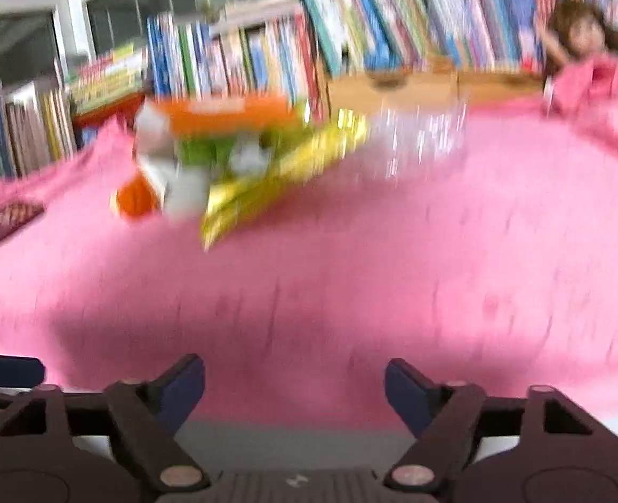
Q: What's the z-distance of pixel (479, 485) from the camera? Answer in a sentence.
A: Looking through the camera, pixel (479, 485) is about 5.1cm away.
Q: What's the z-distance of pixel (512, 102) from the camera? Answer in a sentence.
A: Looking through the camera, pixel (512, 102) is about 61.2cm away.
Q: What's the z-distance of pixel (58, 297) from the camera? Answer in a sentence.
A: Looking through the camera, pixel (58, 297) is about 25.1cm away.
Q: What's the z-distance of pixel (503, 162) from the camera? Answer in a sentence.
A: Looking through the camera, pixel (503, 162) is about 37.0cm away.
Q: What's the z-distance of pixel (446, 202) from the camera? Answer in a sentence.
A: Looking through the camera, pixel (446, 202) is about 29.3cm away.
